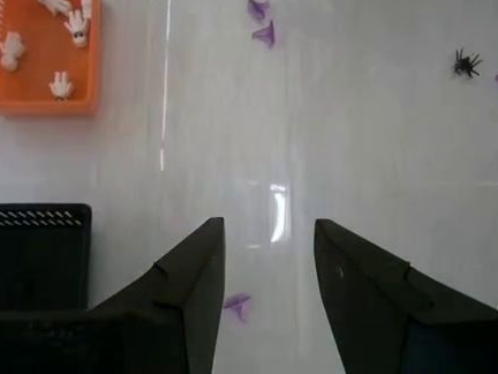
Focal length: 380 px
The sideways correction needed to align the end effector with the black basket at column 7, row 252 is 20.3 cm left.
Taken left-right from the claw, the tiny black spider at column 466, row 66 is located 22.6 cm right.
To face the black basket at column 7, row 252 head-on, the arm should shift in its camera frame down.
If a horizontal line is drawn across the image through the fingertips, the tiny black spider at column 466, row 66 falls above it.
